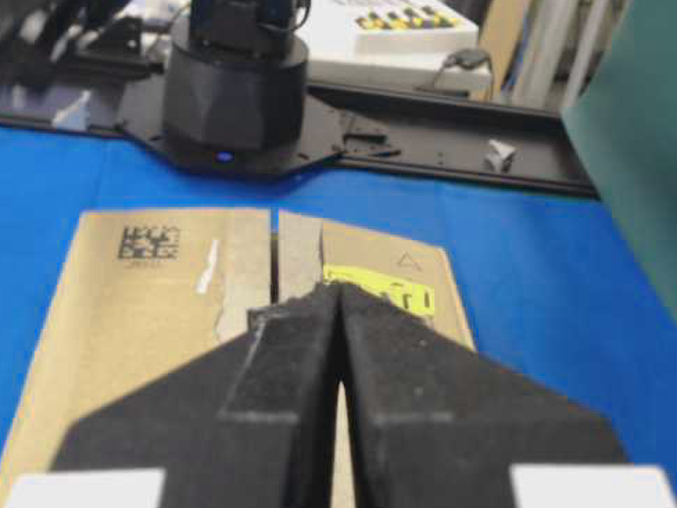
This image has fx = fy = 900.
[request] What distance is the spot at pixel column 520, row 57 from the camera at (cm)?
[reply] roughly 299.2 cm
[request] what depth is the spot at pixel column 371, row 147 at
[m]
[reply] roughly 0.882 m
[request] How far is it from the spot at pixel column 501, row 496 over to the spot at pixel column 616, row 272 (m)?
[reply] roughly 0.717 m
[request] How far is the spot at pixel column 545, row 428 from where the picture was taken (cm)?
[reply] roughly 9.5 cm
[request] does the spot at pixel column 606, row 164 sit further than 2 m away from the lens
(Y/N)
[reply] N
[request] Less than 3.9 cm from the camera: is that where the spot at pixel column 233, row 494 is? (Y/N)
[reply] N
